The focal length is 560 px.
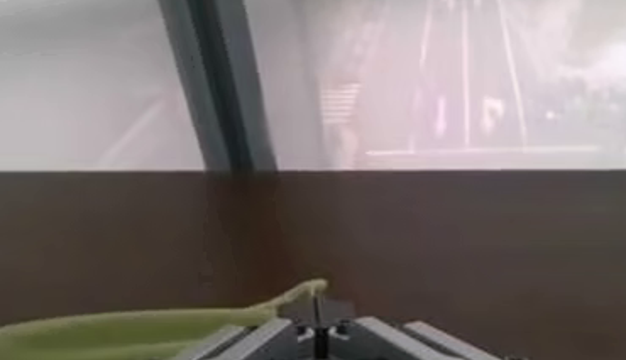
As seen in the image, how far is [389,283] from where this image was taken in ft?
1.259

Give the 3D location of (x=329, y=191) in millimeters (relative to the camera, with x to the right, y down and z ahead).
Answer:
(14, 10, 494)

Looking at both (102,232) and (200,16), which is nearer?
(102,232)

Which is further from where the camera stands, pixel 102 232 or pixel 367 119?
pixel 367 119

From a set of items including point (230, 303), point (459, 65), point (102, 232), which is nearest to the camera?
point (230, 303)

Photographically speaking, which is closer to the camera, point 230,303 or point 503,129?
point 230,303

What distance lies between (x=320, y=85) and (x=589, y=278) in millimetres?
401

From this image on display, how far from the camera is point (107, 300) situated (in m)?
0.409

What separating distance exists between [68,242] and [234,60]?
304mm

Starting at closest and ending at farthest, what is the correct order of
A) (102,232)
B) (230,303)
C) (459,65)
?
(230,303)
(102,232)
(459,65)

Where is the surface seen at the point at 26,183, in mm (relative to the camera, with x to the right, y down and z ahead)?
(-317, 4, 601)

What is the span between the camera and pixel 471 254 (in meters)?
0.397

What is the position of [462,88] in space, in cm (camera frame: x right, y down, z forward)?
(17.1, -10.5, 64.7)

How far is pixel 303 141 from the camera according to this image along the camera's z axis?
0.726 meters

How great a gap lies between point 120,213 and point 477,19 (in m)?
0.421

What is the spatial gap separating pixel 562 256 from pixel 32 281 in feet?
1.314

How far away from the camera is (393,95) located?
66.8cm

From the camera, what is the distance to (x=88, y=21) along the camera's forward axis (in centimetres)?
68.7

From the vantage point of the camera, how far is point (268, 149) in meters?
0.747

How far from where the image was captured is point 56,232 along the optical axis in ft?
1.646

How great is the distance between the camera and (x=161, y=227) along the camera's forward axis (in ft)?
1.590

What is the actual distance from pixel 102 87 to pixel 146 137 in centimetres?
8.8

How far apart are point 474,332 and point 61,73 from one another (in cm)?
63.0
